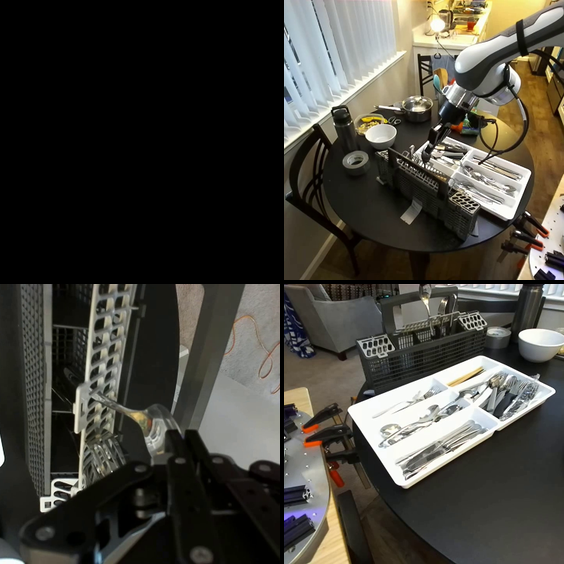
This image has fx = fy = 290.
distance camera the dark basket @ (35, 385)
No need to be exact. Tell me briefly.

Looks like 308 mm.

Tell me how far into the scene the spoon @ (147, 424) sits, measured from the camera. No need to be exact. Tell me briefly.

I'd say 199 mm.

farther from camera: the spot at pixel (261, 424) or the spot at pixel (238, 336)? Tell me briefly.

It would be the spot at pixel (238, 336).

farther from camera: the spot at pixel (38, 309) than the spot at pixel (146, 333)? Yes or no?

No

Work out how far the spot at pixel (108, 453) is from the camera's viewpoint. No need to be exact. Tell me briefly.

Roughly 302 mm.

